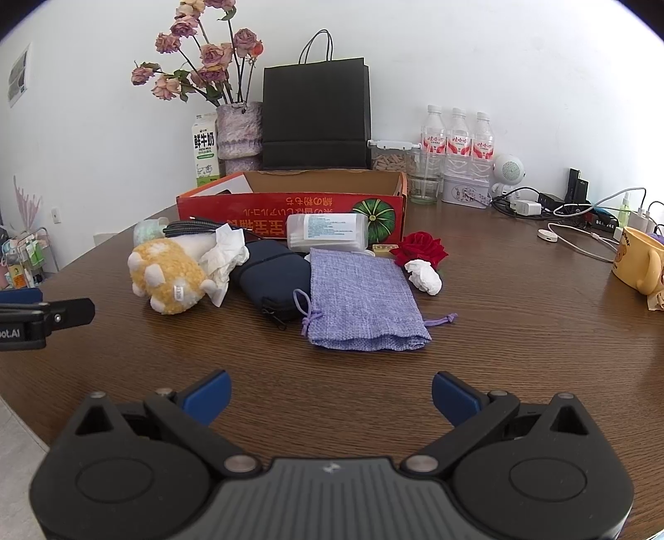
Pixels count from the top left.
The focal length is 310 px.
Input: Find the distance between the dark blue pouch seen at column 272, row 274 and the camera. A rough figure will do.
Output: It's about 27 cm away.
Input: Find the distance between the yellow plush toy seen at column 168, row 270 and the camera. A rough figure will do.
Output: It's about 24 cm away.
Input: Find the distance between the crumpled white tissue seen at column 226, row 254 and the camera. A rough figure will do.
Output: It's about 28 cm away.
Input: Find the distance between the purple drawstring bag seen at column 361, row 299 and the camera. A rough figure will do.
Output: It's about 25 cm away.
Input: Find the distance between the spot at pixel column 425, row 85 and the camera. A rough figure will do.
Output: It's about 61 cm away.
Input: Find the distance between the spot at pixel column 442, row 509 and the camera. A rough figure will do.
Output: It's about 4 cm away.
Input: Camera-wise, the spot at pixel column 152, row 436 or the spot at pixel column 82, row 280, which is closer?
Output: The spot at pixel column 152, row 436 is closer to the camera.
